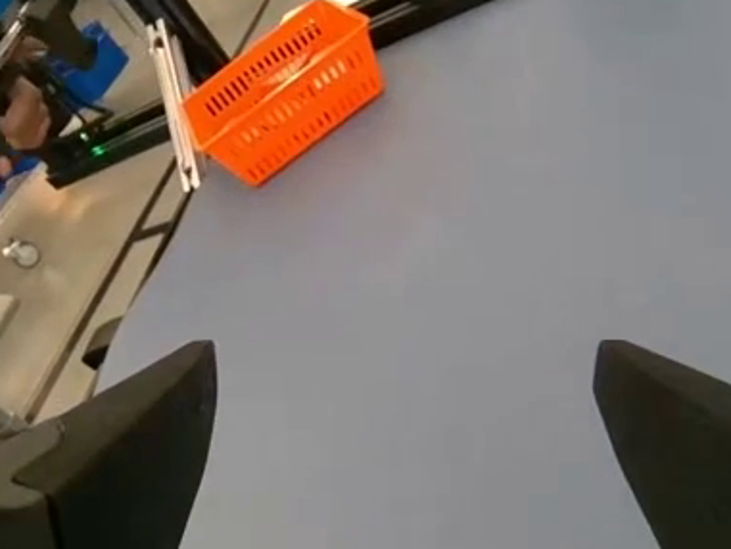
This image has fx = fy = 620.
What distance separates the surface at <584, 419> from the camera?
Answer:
229 millimeters.
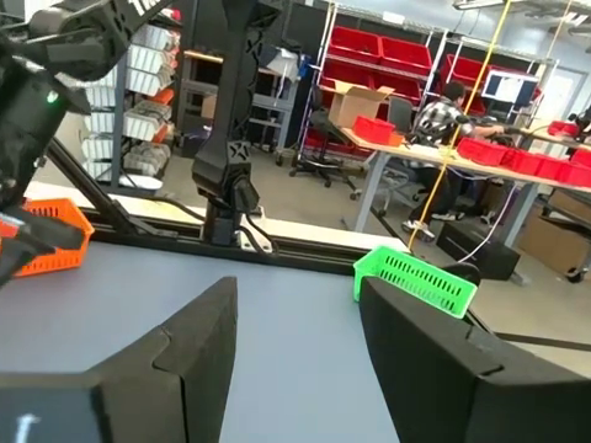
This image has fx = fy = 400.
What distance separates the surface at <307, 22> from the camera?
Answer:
3509 millimeters.
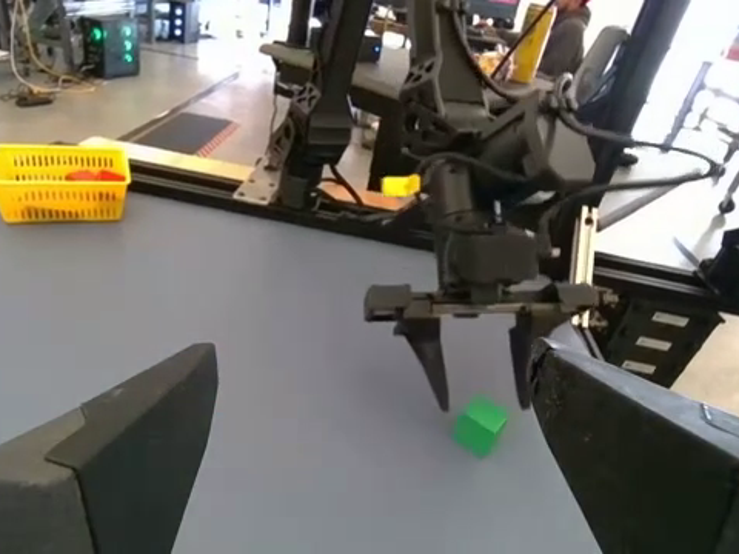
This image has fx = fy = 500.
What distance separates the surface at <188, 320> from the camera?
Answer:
461 millimeters.
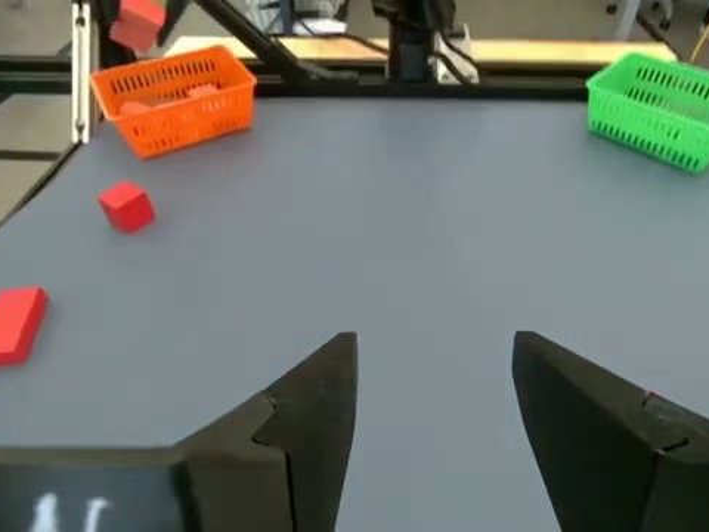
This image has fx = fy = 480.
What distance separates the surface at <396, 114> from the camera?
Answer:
557 millimeters.
